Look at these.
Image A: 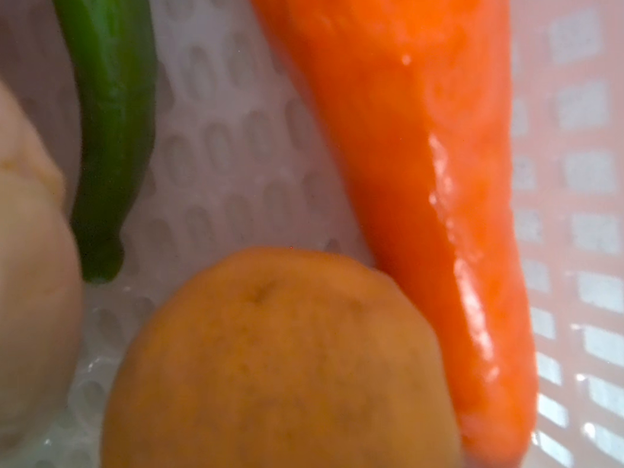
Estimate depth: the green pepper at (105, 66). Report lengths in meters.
0.073 metres.

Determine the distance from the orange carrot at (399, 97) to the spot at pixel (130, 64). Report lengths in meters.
0.051 metres.

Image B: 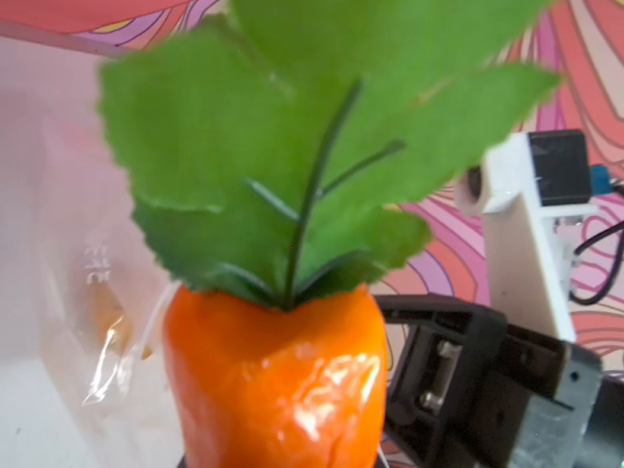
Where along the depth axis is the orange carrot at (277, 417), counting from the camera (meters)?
0.058 metres.

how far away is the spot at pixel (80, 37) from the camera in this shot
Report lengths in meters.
0.486 metres.

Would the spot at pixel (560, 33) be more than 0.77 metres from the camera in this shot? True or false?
False.

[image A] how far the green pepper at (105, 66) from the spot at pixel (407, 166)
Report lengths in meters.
0.060 metres.

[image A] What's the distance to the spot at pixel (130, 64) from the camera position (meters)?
0.075 metres.

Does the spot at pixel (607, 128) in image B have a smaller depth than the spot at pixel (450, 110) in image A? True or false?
False.

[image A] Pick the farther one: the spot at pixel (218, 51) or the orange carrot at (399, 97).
The spot at pixel (218, 51).

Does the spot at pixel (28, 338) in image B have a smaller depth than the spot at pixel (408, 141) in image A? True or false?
False.

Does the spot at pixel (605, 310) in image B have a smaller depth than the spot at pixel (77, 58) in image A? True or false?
False.

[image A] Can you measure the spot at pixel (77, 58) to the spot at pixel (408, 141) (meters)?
0.064 metres.

